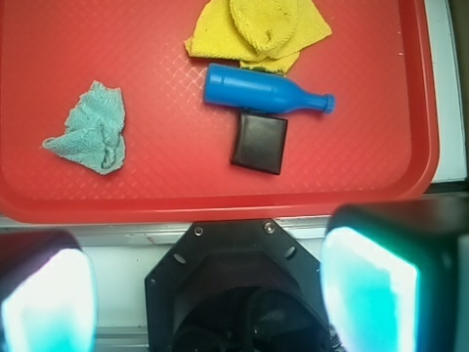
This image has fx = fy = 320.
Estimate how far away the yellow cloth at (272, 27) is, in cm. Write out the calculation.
Physical span ≈ 10.7 cm
Edges: (205, 5), (317, 42)
Span in pixels = √((317 − 205)² + (42 − 5)²) = 118 px
Distance = focal length × physical span ÷ span in pixels = 320 × 10.7 ÷ 118 = 29.0 cm
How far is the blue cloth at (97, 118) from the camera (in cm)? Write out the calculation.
Physical span ≈ 6.8 cm
Edges: (78, 163), (110, 88)
Span in pixels = √((110 − 78)² + (163 − 88)²) = 82 px
Distance = focal length × physical span ÷ span in pixels = 320 × 6.8 ÷ 82 = 26.5 cm
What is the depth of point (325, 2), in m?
0.298
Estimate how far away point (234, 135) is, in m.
0.286
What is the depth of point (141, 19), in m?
0.292
